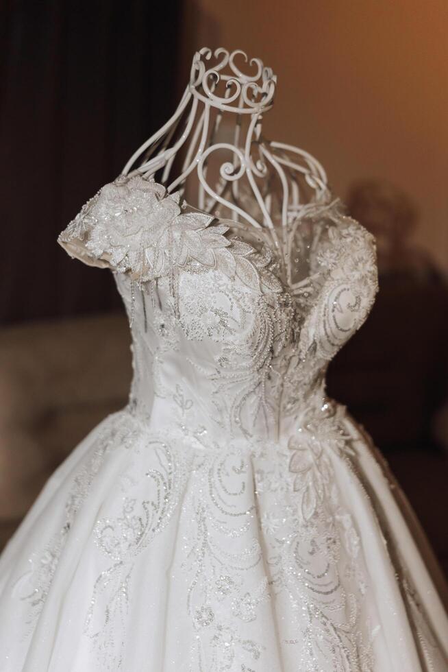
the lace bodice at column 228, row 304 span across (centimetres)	37.9
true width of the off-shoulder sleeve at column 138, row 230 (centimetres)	13.1
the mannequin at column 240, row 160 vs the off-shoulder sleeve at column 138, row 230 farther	mannequin
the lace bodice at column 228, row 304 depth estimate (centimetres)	130.0
